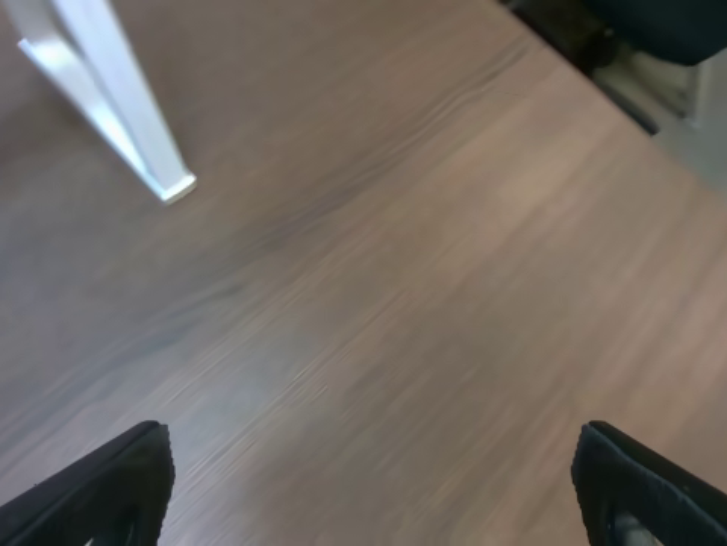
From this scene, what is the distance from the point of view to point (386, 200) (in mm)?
381

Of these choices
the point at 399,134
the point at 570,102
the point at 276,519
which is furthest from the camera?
the point at 570,102

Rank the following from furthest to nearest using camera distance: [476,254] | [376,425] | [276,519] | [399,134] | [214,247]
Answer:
[399,134], [476,254], [214,247], [376,425], [276,519]

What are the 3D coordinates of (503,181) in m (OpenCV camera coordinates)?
(0.115, -0.075, 0.406)

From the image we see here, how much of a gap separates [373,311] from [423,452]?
0.325 ft

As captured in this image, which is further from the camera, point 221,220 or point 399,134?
point 399,134

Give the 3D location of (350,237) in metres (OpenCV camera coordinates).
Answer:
(-0.009, -0.026, 0.366)

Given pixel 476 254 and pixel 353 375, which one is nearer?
pixel 353 375

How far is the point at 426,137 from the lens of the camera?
0.409 meters

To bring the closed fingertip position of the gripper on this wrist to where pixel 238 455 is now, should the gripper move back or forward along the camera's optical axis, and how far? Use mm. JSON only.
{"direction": "forward", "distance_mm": 203}

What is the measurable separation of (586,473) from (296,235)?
0.951ft

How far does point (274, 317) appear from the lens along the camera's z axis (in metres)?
0.336

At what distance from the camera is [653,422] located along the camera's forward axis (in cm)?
35.2

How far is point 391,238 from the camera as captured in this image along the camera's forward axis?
0.371 m

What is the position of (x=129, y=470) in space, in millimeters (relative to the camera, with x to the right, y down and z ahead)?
(-39, 33, 83)

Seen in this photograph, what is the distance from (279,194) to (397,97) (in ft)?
0.451

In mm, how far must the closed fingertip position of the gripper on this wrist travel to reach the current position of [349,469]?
229

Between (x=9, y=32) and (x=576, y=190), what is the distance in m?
0.465

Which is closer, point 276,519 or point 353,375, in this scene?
point 276,519

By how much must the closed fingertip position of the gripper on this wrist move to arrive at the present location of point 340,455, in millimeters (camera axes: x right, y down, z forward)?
(-17, 84, 212)

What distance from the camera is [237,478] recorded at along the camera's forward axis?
298 millimetres

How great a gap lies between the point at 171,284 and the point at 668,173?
427 mm

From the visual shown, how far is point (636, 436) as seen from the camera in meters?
0.347

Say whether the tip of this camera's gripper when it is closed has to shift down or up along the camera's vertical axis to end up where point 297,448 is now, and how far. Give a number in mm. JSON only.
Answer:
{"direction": "down", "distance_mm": 78}

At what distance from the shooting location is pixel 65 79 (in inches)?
14.19

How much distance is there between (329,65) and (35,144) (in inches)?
9.04

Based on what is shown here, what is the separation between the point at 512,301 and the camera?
369mm
